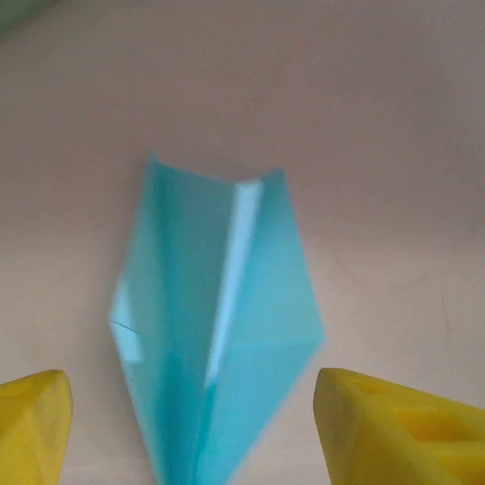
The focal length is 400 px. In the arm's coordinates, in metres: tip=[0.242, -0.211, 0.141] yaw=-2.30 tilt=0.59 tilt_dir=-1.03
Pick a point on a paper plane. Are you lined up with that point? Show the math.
Paper plane: pixel (215, 334)
Going straight down, the gripper lands at: (151, 335)
Offset right in the image: about 0.030 m
Offset up in the image: about 0.001 m
Image right, in the arm's axes = (cos(yaw), sin(yaw)) = (cos(-2.30), sin(-2.30)) = (-0.666, -0.746)
Image up, in the arm's axes = (-sin(yaw), cos(yaw)) = (0.746, -0.666)
Move = offset right * image right + offset up * image up = 0.030 * (-0.666, -0.746) + 0.001 * (0.746, -0.666) = (-0.019, -0.023) m
Goal = tip + move = (0.242, -0.211) + (-0.019, -0.023) = (0.223, -0.234) m
Length of the move = sqrt((-0.019)^2 + (-0.023)^2) = 0.030 m
Lined up (within 0.02 m)? 0.030 >= 0.02, so no
